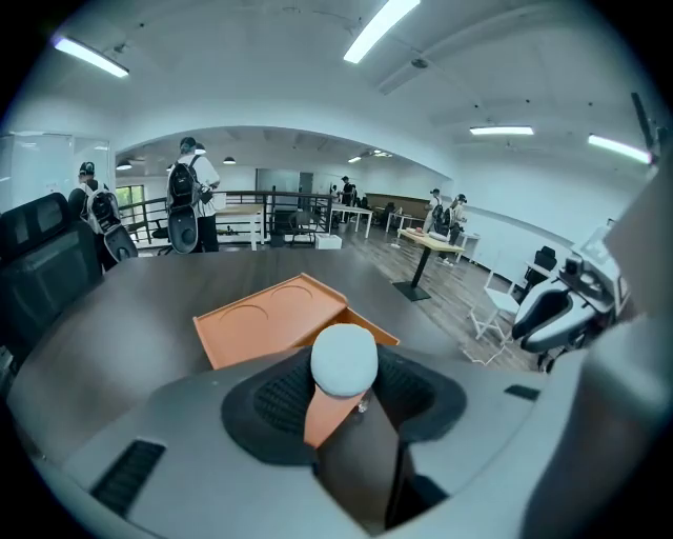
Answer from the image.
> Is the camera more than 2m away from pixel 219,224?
yes
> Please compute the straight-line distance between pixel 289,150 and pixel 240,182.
1.83m
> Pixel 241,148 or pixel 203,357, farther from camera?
pixel 241,148
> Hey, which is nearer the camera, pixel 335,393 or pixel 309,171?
pixel 335,393
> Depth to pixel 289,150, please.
4.17m
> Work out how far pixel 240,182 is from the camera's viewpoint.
4.09m
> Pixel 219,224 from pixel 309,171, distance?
3.32m
